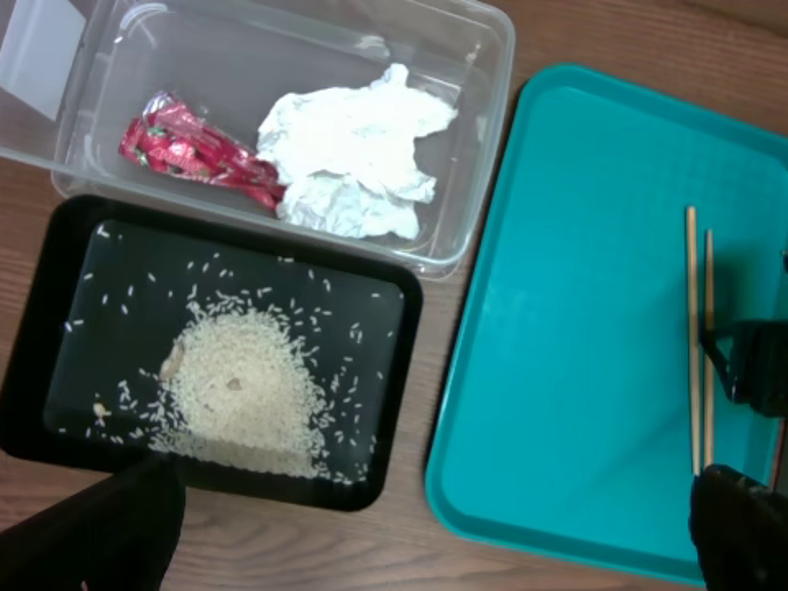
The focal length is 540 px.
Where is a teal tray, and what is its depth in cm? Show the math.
Location: (560, 478)
Opposite edges: (567, 559), (683, 102)
Span in pixels = √((683 − 567)² + (559 − 102)²) = 471 px
Real span ≈ 41.8 cm
Distance from the camera = focal length × real span / span in pixels = 540 × 41.8 / 471 = 47.9 cm
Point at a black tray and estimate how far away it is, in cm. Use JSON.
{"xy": [71, 361], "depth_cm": 39.9}
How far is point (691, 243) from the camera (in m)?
0.490
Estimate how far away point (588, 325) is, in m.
0.470
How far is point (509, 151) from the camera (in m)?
0.461
